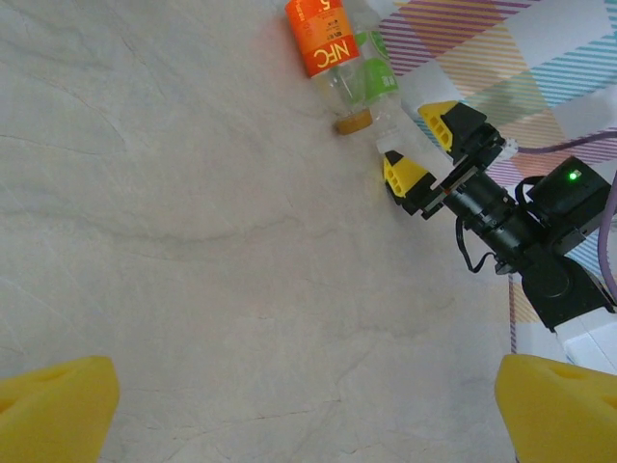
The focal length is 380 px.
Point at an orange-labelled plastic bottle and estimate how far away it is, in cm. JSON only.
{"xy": [320, 23], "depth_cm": 38.0}
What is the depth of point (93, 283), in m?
0.240
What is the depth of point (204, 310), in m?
0.291
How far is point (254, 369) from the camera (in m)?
0.313
